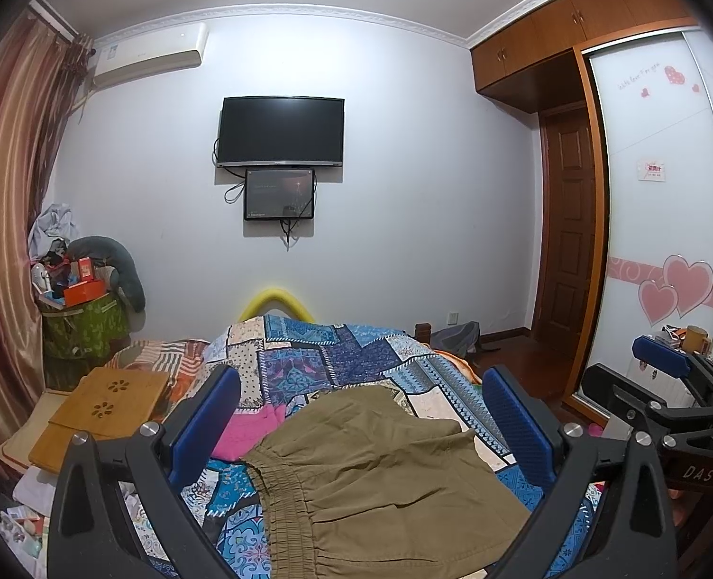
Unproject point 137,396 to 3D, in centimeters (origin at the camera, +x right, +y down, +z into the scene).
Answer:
(-63.6, 31.4, 62.6)

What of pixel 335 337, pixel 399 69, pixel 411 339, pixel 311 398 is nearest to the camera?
pixel 311 398

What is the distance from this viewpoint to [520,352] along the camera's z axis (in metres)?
2.035

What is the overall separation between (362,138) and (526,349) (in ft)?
6.711

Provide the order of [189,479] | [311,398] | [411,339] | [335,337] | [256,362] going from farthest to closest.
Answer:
[335,337], [411,339], [256,362], [311,398], [189,479]

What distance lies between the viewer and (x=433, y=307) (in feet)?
6.690

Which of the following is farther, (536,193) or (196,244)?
(536,193)

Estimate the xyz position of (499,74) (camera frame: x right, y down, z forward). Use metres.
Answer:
(1.021, -1.536, 1.470)

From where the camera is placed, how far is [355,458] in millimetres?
409

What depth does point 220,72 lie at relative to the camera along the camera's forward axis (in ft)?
4.268

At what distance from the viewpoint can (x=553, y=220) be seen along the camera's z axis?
1.976 meters

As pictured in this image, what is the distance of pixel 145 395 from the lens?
2.107 feet

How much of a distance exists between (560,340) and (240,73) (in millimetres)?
3055

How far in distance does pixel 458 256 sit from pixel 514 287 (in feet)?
2.302

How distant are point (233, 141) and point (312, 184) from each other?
1.766 feet

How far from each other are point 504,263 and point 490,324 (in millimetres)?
528

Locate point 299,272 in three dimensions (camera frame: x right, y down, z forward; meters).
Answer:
(-0.342, -0.103, 1.721)

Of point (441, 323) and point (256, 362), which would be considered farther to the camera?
point (441, 323)

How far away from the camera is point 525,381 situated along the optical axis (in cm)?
161.1

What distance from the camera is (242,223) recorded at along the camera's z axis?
156.9 cm

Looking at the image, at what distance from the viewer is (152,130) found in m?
1.271

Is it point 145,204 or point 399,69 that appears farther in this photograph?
point 399,69

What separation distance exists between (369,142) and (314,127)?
0.372m
